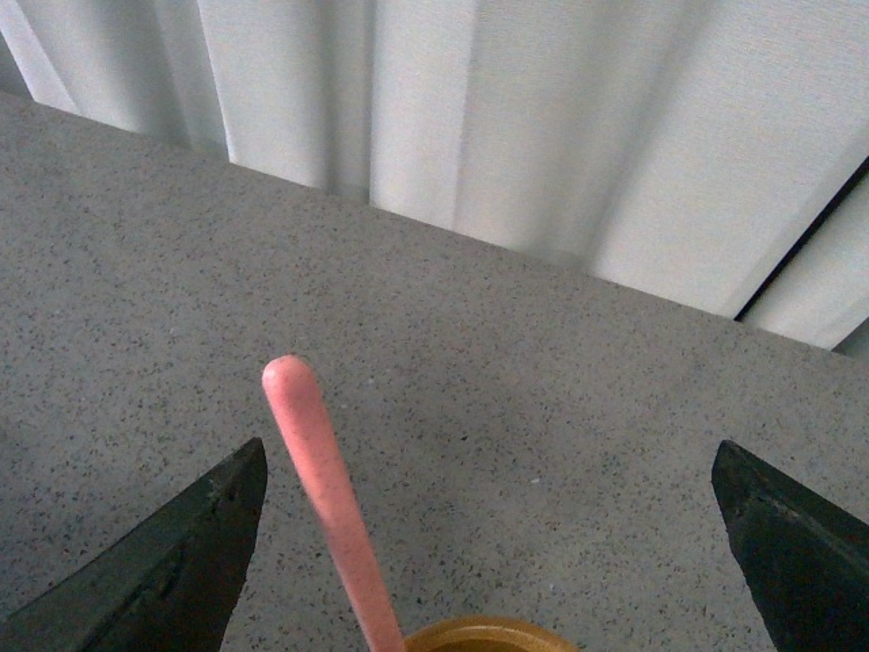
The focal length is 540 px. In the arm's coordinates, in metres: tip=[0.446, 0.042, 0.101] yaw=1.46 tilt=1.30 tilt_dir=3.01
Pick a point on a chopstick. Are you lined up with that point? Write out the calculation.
Chopstick: pixel (327, 504)
Going straight down, the gripper lands: below the picture
Error right in the picture ≈ -0.026 m
Error up in the picture ≈ -0.010 m (measured in the arm's xy plane; from this camera angle, the point appears above the landing spot)
Picture right, in the arm's axes = (cos(yaw), sin(yaw)) = (cos(1.46), sin(1.46)) = (0.111, 0.994)
Picture up, in the arm's axes = (-sin(yaw), cos(yaw)) = (-0.994, 0.111)
Move = error right · picture right + error up · picture up = -0.026 · (0.111, 0.994) + (-0.010) · (-0.994, 0.111) = (0.007, -0.027) m
New position = tip + move = (0.446, 0.042) + (0.007, -0.027) = (0.453, 0.015) m
Length of the move = √(0.007² + (-0.027)²) = 0.028 m
Lined up (within 0.02 m)? 0.028 ≥ 0.02, so no
